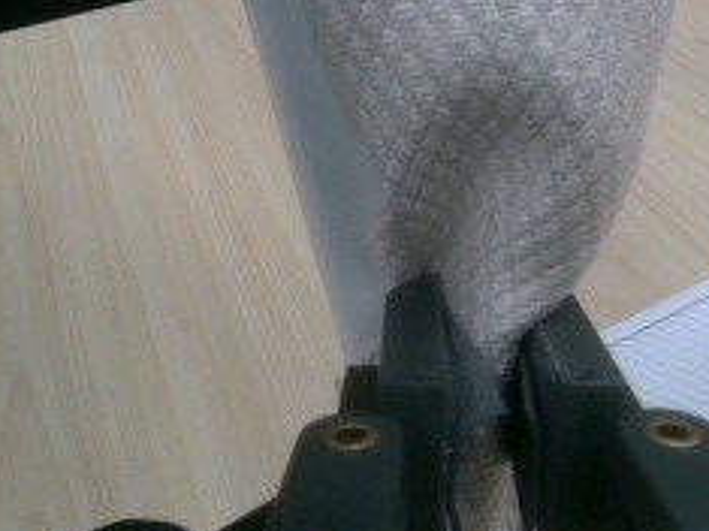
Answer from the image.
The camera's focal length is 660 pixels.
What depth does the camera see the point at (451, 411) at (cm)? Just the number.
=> 7.5
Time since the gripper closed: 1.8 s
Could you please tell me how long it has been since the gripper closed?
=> It has been 1.8 s since the gripper closed.
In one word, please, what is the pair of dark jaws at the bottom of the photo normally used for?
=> Gripping
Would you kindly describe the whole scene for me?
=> Two dark gripper fingers with brass-coloured round fittings are pinching a textured, greyish-beige cloth. Below is a light wood-grain surface with a flat grey strip running behind the cloth. A white ridged object is partly visible at the right edge.
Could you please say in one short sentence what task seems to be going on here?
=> A gripper seems to be picking up or moving a piece of cloth.
